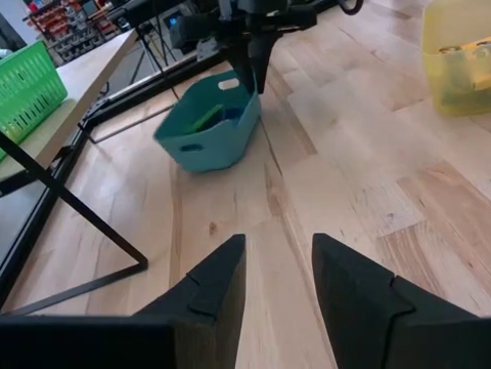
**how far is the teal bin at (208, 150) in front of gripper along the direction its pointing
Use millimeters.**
268

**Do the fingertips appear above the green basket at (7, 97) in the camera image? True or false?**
false

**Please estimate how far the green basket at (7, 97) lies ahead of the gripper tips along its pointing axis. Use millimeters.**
195

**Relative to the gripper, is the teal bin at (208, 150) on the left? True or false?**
true

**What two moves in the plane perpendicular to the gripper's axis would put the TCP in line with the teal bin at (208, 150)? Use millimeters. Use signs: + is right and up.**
-59, -32

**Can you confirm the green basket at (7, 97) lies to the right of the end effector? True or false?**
false

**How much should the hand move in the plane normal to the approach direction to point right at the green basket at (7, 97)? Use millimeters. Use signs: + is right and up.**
-220, 32

